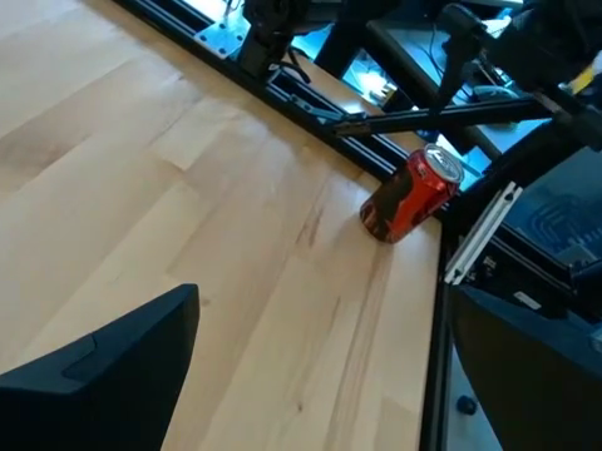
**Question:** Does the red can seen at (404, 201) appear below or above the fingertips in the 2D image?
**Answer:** above

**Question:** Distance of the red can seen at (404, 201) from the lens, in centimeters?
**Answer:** 46.3

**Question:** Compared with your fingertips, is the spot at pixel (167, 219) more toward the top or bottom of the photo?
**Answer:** top

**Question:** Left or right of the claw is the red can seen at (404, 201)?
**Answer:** right

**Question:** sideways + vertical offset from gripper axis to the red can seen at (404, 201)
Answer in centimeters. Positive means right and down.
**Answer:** 12.5, 7.2

